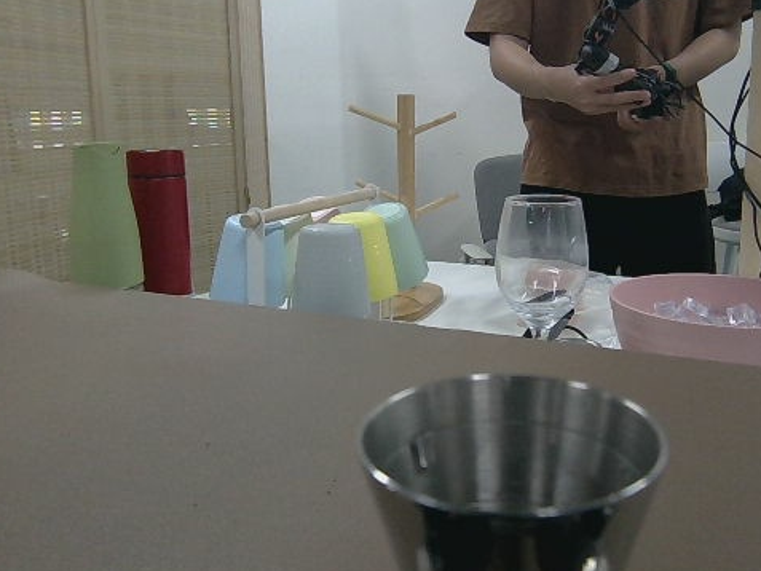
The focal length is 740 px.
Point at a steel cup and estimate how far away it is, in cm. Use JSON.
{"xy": [512, 492], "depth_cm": 13.8}
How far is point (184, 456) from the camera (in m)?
0.36
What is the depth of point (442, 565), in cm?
10.9
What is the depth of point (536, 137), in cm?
154.8
